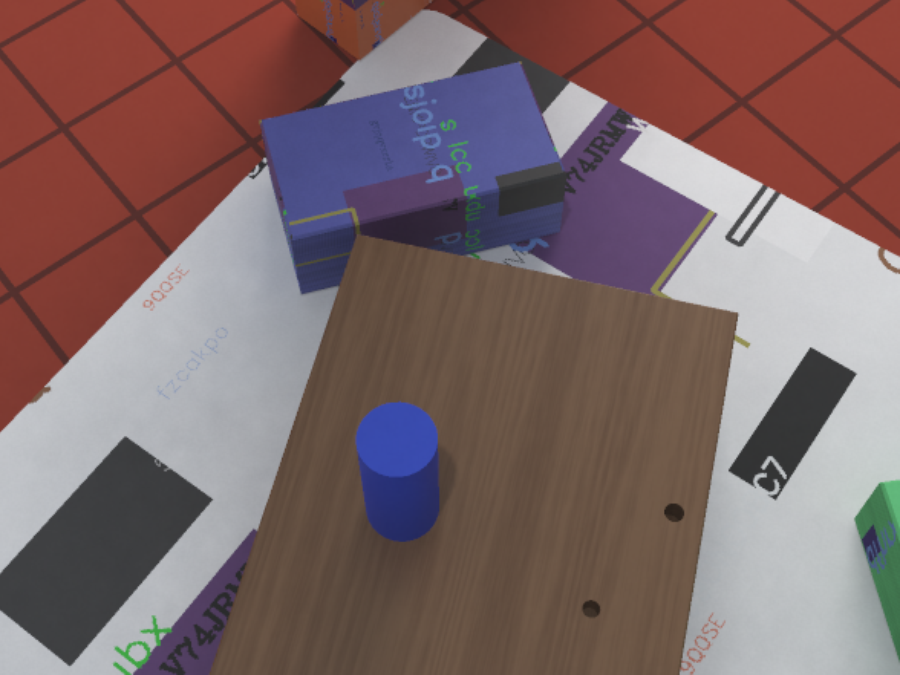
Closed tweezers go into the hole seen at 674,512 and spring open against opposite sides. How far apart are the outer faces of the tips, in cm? Roughly 0.5 cm.
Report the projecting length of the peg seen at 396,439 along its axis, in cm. Roughly 4.1 cm.
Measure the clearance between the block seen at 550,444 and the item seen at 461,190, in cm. Roughly 0.7 cm.
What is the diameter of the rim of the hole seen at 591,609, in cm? Roughly 0.4 cm.
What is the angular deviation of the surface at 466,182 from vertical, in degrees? Roughly 90°.
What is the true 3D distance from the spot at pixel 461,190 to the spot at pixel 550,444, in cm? Roughly 8.7 cm.
